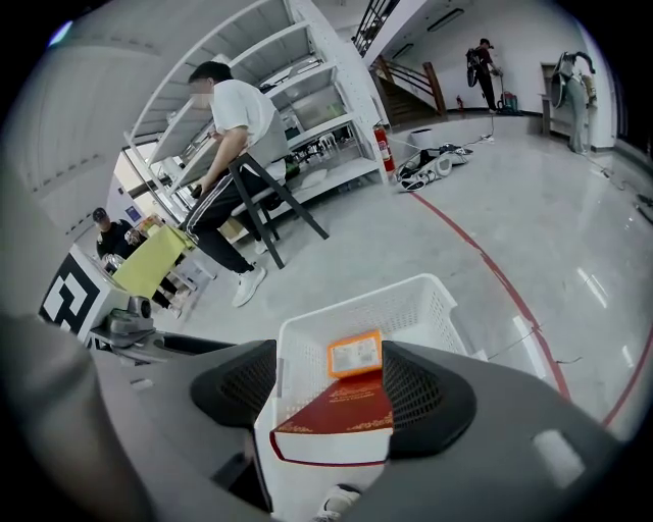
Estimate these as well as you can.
[request] What's the camera's distance to the surface at (x=454, y=309), in inches?
[reply] roughly 7.9 inches
[request] What's the camera's distance to the surface at (x=347, y=215), in inches?
[reply] roughly 40.6 inches
[request] Is the surface at (x=365, y=376) more remote from the camera than the surface at (x=393, y=146)? (yes/no)
[reply] no
[request] How much more distant from the viewpoint is the surface at (x=295, y=271) than the surface at (x=393, y=291), in inches?
[reply] roughly 22.0 inches
[request] what is distance of the surface at (x=291, y=381) to the camera
Measure in inches.
[reply] roughly 10.6 inches
